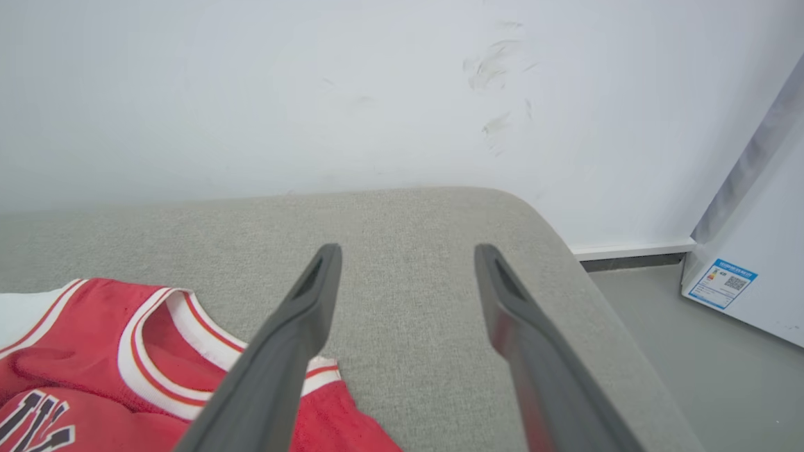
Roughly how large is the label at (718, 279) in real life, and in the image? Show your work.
Real size: about 7.6 cm
Edge pixels: (708, 271), (737, 296)
Apparent size = sqrt((737 - 708)^2 + (296 - 271)^2) = 38 px
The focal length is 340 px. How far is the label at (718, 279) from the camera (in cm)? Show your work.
Distance = focal length * real size / apparent size = 340 * 7.6 / 38 = 68.0 cm
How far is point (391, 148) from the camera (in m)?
0.556
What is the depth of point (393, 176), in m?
0.589
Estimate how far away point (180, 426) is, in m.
0.185
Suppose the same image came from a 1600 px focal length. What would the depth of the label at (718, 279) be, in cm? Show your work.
Distance = focal length * real size / apparent size = 1600 * 7.6 / 38 = 320.0 cm
